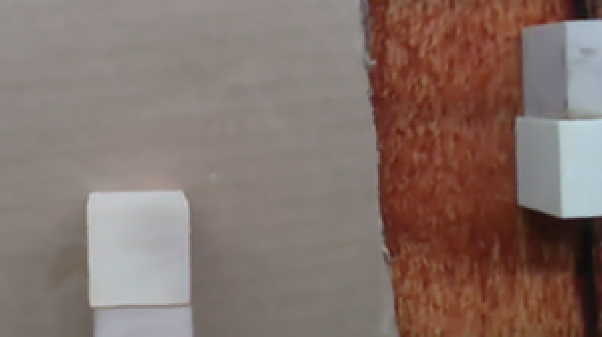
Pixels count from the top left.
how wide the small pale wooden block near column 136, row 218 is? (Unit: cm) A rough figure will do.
3 centimeters

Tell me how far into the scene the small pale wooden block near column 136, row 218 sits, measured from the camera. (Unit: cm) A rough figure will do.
26 centimeters

